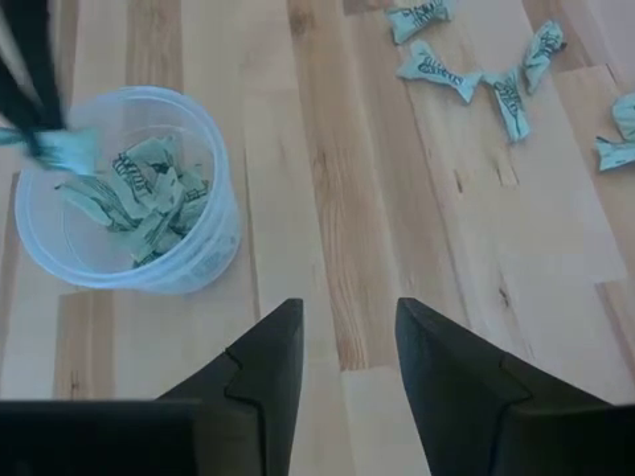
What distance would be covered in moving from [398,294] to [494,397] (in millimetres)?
201

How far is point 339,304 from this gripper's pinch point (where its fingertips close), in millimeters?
154

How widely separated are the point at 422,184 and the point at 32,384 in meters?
0.28

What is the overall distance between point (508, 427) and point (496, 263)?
22.0 cm

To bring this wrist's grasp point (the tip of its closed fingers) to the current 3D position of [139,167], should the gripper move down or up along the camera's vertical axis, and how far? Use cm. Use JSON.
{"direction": "up", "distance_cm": 5.8}

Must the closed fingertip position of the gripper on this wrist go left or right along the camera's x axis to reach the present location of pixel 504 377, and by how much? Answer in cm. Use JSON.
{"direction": "right", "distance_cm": 2.1}

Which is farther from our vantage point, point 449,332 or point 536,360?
point 536,360

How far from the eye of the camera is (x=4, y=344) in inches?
10.69

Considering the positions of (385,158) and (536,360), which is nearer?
(536,360)

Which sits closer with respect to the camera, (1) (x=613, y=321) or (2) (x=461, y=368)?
(2) (x=461, y=368)

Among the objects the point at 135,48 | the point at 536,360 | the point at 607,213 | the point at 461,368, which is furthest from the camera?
the point at 135,48

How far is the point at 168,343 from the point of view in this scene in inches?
10.36

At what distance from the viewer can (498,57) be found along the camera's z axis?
310 mm

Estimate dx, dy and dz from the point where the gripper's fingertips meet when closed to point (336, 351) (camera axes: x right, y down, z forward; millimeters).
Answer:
(3, 47, 144)

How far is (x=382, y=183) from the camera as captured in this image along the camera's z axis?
0.28 meters

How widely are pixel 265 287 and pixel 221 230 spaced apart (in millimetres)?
59

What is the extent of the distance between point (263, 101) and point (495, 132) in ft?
0.54

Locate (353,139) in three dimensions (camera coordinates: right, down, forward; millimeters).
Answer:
(25, -68, 298)

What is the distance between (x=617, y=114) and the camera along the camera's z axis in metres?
0.28

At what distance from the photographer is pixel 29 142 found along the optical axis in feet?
0.52

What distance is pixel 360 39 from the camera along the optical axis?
1.071 ft

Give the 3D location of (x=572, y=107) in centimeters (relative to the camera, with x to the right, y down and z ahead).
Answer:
(17.2, -8.8, 29.2)

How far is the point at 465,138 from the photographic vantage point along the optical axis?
0.29 m

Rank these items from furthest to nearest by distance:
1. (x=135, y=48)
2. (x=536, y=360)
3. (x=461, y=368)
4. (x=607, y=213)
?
(x=135, y=48)
(x=607, y=213)
(x=536, y=360)
(x=461, y=368)

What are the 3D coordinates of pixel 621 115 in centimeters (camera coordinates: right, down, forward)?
(19.5, -7.9, 27.8)

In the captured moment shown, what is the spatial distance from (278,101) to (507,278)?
0.646 ft

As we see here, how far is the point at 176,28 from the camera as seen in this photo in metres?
0.35
